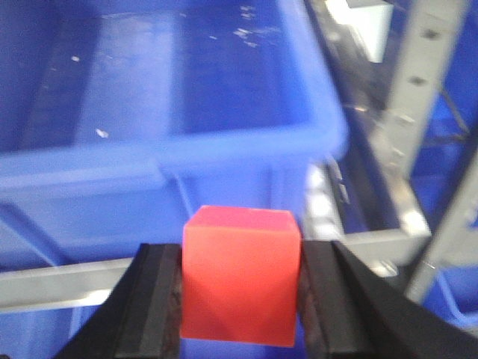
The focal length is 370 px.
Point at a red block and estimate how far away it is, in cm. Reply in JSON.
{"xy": [241, 252], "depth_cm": 10.2}
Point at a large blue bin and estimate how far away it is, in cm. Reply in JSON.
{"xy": [148, 110], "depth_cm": 49.0}
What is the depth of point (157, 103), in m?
0.497
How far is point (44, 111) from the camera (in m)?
0.495
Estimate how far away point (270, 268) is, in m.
0.102
